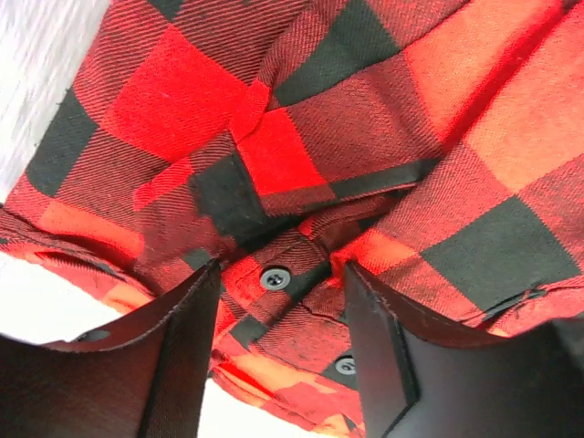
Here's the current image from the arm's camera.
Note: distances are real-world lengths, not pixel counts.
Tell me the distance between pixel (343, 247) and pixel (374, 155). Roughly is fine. 4 cm
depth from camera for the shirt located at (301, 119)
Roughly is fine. 11 cm
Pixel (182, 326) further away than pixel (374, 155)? No
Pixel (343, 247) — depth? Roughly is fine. 13 cm
